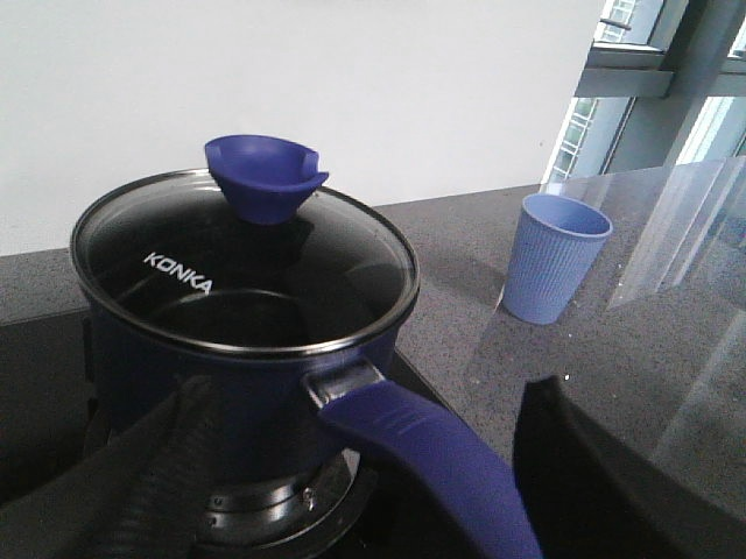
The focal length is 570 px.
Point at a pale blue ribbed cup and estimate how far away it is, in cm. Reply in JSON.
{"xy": [561, 233], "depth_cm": 48.0}
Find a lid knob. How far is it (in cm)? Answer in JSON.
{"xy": [250, 165], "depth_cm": 27.6}
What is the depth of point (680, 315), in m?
0.605
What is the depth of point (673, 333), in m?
0.571
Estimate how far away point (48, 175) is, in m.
0.464
